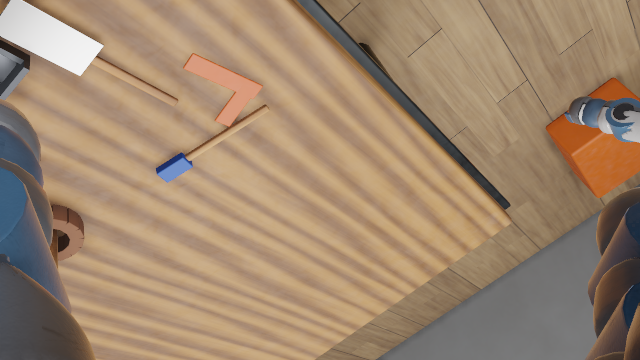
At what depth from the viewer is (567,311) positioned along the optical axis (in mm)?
3358

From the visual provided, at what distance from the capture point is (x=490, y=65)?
7.345 feet

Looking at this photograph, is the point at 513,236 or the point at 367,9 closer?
the point at 367,9

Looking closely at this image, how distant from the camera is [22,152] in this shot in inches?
3.91

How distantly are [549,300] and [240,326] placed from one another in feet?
8.765

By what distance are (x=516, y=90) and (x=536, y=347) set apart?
1.803m

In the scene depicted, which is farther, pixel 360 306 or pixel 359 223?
pixel 360 306

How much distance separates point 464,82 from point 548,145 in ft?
2.637

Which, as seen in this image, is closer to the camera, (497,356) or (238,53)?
(238,53)

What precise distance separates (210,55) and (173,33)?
6.5 cm

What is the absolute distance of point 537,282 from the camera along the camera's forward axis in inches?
139.13

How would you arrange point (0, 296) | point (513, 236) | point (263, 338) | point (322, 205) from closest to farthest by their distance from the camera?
1. point (0, 296)
2. point (322, 205)
3. point (263, 338)
4. point (513, 236)

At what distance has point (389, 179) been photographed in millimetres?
1158

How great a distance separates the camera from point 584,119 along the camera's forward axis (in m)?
0.448

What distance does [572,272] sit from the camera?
3.430m

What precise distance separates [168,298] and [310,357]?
60.4cm

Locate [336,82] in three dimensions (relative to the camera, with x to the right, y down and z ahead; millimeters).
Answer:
(28, -166, 924)

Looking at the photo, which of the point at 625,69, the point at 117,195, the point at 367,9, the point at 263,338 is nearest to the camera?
the point at 117,195

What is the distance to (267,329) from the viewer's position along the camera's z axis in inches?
56.72

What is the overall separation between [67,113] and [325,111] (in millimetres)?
415

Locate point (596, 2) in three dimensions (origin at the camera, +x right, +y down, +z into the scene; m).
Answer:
(1.108, -0.711, 2.182)

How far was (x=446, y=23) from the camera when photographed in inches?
79.14

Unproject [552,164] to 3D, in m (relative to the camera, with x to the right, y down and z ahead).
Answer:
(1.247, -0.083, 2.919)
